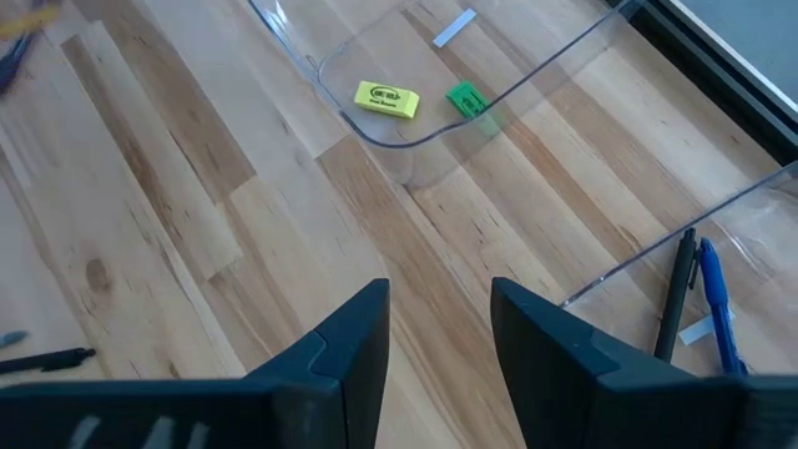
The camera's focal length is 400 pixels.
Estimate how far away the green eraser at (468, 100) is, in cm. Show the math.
Actual size ≈ 3.2 cm
Edge pixels: (454, 86), (481, 113)
Size in pixels = √((481 − 454)² + (113 − 86)²) = 38 px
Depth = focal length × actual size ÷ size in pixels = 400 × 3.2 ÷ 38 = 33.7 cm
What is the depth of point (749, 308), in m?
0.278
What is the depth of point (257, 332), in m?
0.303
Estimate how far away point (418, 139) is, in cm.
32.6
